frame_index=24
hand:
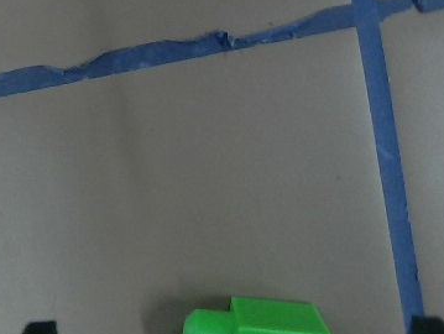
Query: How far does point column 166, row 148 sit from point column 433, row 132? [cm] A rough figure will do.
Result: 12 cm
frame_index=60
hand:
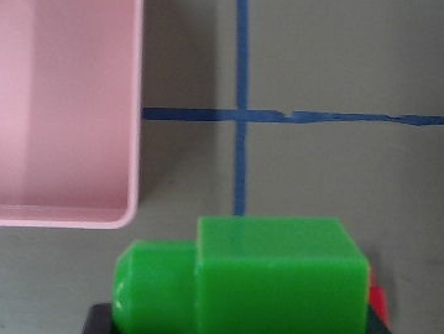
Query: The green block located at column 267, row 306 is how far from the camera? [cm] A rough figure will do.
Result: 13 cm
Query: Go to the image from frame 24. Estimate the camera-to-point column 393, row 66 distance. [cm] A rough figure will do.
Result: 25 cm
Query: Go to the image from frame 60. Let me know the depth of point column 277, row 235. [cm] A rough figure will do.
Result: 14 cm
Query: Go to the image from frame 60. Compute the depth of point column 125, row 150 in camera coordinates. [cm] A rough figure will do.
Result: 46 cm
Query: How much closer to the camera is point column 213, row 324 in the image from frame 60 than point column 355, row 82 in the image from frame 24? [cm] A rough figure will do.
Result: 12 cm
